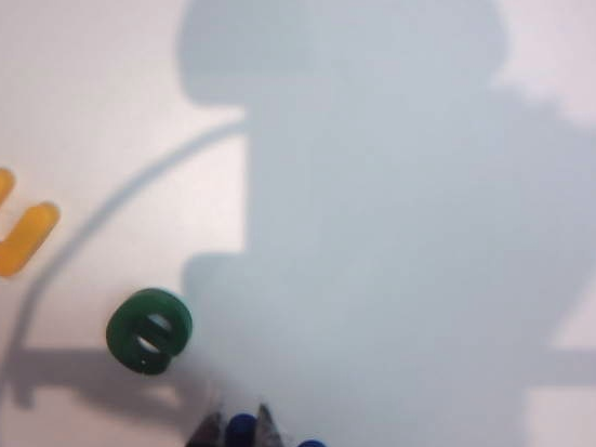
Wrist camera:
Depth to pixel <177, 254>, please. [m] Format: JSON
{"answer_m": 0.140}
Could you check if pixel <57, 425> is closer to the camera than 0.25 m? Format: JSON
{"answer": true}
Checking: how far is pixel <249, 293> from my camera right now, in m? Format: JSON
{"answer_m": 0.143}
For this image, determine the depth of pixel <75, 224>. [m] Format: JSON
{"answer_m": 0.138}
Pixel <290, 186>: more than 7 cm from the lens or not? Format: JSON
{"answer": true}
